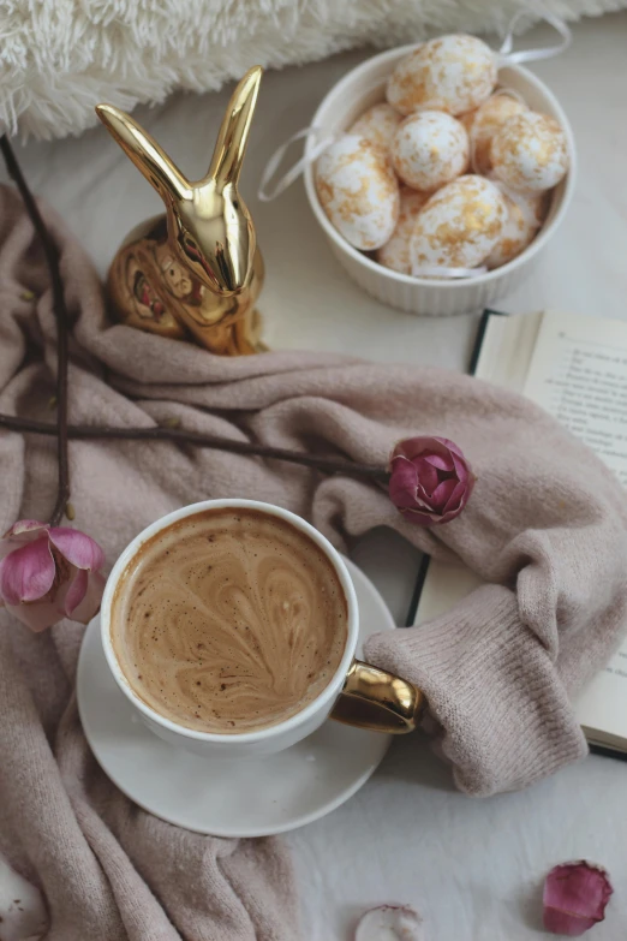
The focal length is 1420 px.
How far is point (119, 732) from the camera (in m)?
0.599
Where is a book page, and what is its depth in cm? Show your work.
Pixel: (506, 373)
Endpoints: (436, 615), (518, 317)
Span in the image = √((518 − 436)² + (615 − 317)²) = 309 px
True span ≈ 14.7 cm
Distance = focal length × true span ÷ span in the image = 1420 × 14.7 ÷ 309 = 67.6 cm
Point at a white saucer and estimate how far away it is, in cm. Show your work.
Pixel: (221, 779)
Endpoints: (94, 752), (380, 760)
Span in the image = √((380 − 94)² + (760 − 752)²) = 286 px
True span ≈ 11.9 cm
Distance = focal length × true span ÷ span in the image = 1420 × 11.9 ÷ 286 = 59.1 cm
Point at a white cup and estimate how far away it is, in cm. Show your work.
Pixel: (338, 697)
Endpoints: (105, 589), (414, 726)
Span in the image = √((414 − 105)² + (726 − 589)²) = 338 px
True span ≈ 13.2 cm
Distance = focal length × true span ÷ span in the image = 1420 × 13.2 ÷ 338 = 55.5 cm
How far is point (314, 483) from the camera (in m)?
0.646
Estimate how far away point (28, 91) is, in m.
0.636
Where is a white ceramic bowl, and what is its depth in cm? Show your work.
Pixel: (423, 287)
Endpoints: (368, 59), (481, 307)
Span in the image = √((481 − 368)² + (307 − 59)²) = 273 px
True span ≈ 12.7 cm
Distance = focal length × true span ÷ span in the image = 1420 × 12.7 ÷ 273 = 66.1 cm
